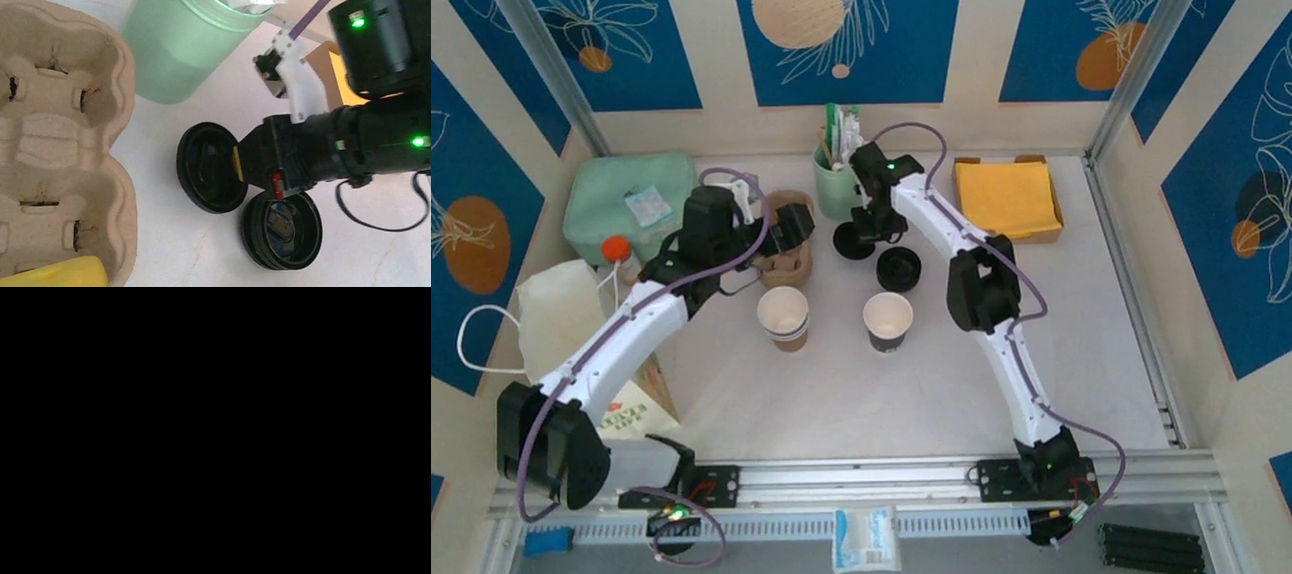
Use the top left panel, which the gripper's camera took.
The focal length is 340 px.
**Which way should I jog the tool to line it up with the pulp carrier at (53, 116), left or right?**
Left

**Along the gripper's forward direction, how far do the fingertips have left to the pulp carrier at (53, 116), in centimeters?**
Around 13.3 centimeters

